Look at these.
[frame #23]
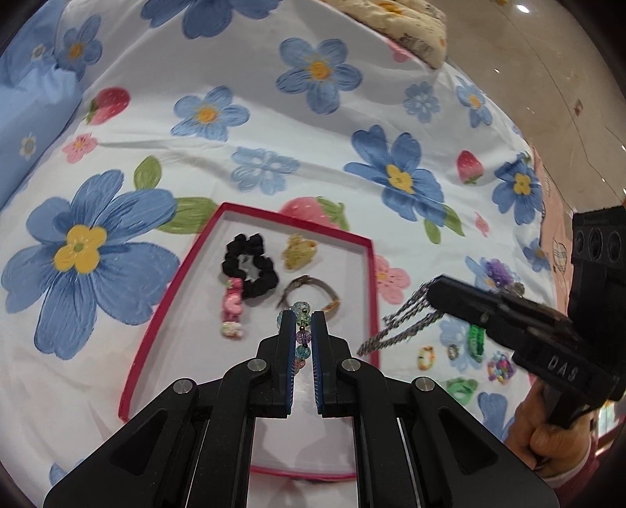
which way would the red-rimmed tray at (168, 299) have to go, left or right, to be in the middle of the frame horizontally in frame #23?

right

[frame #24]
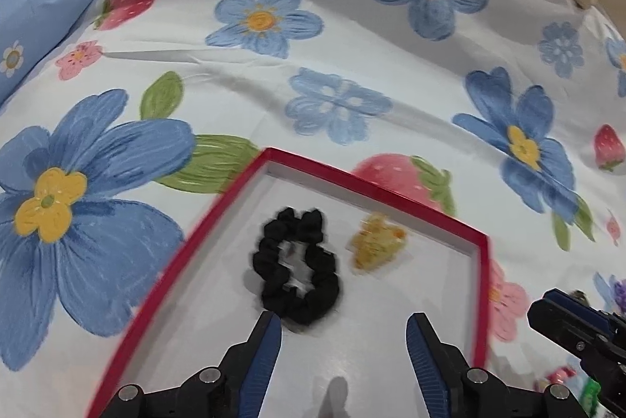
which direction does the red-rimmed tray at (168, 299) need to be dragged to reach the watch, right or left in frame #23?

right

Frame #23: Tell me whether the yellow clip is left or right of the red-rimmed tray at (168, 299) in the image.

right

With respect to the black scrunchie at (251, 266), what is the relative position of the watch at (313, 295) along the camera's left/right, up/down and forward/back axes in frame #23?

7.1cm right; 3.4cm down; 0.7cm forward

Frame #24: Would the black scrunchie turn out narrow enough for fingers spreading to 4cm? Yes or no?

no

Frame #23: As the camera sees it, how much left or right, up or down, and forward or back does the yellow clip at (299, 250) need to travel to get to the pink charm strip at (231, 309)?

6.5cm left; 5.8cm down; 6.5cm back

